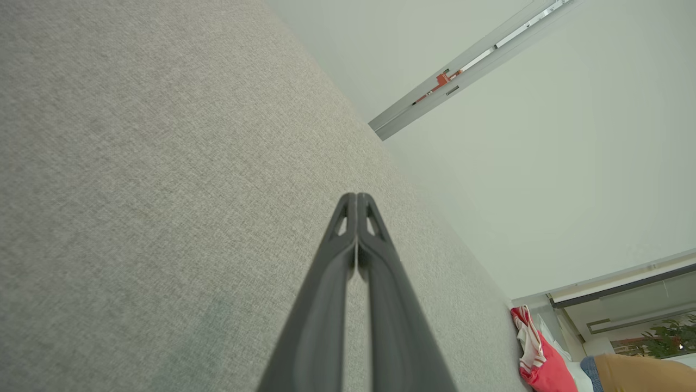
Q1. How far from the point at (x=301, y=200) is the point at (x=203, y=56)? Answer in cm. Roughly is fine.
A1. 15

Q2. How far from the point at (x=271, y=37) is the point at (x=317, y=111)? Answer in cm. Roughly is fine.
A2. 11

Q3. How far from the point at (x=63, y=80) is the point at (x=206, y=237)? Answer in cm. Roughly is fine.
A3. 12

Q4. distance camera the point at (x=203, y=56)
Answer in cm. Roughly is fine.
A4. 22

